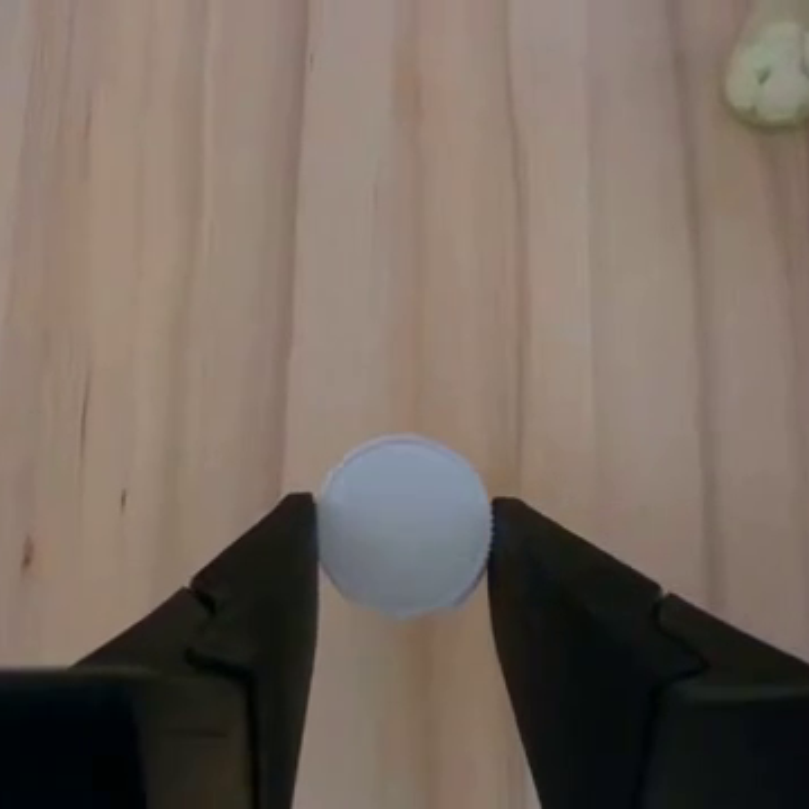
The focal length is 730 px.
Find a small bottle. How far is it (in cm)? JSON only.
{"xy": [805, 37], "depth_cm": 14.8}
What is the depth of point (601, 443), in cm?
15.6
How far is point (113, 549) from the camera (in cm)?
17.7
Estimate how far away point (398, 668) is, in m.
0.158
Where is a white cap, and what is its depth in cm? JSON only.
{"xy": [405, 513], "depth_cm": 10.5}
